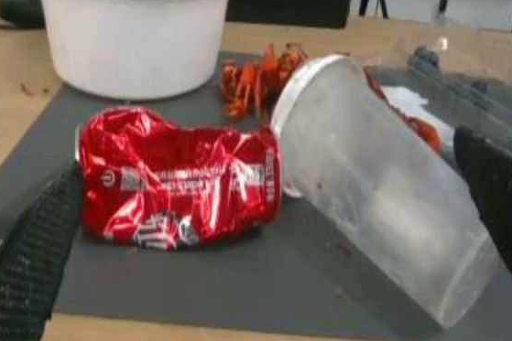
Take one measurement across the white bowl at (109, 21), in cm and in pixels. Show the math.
Actual span ≈ 17.8 cm
Endpoints: (46, 20), (222, 25)
Span in pixels = sqrt((222 - 46)^2 + (25 - 20)^2) = 176 px
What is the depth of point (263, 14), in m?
0.729
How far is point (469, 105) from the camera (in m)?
0.482
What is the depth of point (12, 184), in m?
0.333
